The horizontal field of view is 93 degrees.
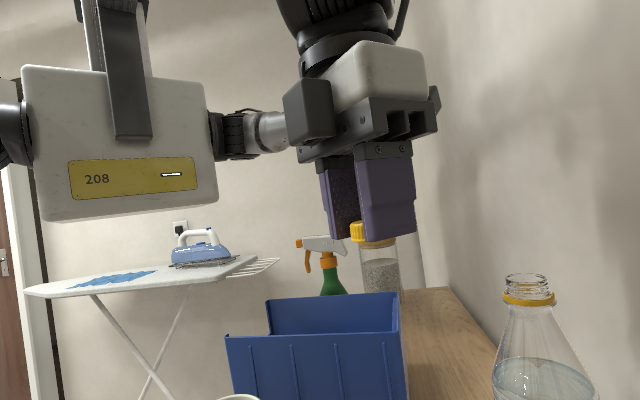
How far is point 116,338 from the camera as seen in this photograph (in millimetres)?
1672

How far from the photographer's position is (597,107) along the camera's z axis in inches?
8.69

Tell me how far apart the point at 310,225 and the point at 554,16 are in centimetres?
126.5

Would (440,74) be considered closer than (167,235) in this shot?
Yes

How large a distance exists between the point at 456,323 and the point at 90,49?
913 mm

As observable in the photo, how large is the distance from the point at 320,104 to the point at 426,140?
2.516 ft

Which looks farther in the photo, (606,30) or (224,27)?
(224,27)

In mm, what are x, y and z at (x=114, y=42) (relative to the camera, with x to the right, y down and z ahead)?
(-375, -288, 553)

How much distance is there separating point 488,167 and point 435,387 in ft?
1.07

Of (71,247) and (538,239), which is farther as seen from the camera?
(71,247)

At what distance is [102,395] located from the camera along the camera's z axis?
5.564 ft

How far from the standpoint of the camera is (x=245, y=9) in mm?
1501

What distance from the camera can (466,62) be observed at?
0.47 meters

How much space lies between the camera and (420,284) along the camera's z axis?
1377 mm

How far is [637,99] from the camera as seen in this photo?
188 mm

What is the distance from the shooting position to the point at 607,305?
9.43 inches

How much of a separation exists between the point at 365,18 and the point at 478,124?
34.1 cm

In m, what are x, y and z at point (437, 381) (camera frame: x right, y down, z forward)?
(0.174, 0.269, 0.449)

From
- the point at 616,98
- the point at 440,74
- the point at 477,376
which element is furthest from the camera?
the point at 440,74

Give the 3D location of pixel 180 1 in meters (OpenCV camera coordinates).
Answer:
(-0.720, -1.025, 1.563)

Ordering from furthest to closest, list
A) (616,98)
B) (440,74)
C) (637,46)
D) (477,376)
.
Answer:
(440,74)
(477,376)
(616,98)
(637,46)

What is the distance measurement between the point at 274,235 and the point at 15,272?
1434 millimetres

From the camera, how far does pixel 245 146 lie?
2.310 ft
